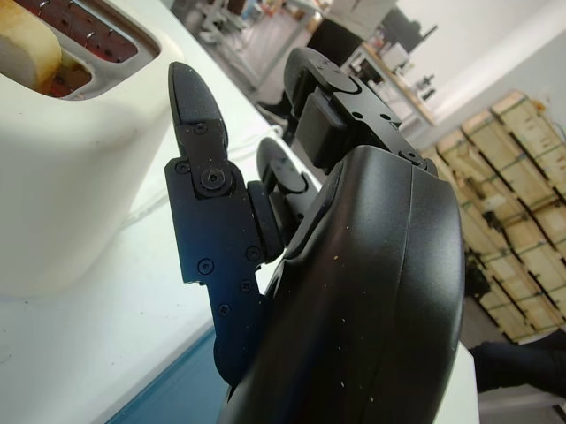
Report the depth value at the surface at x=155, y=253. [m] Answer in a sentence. It's roughly 0.24 m from the lens.
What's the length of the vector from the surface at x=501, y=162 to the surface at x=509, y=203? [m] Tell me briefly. Close to 0.35 m.
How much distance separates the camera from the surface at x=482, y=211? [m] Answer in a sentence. The camera is 2.28 m from the surface at x=482, y=211.
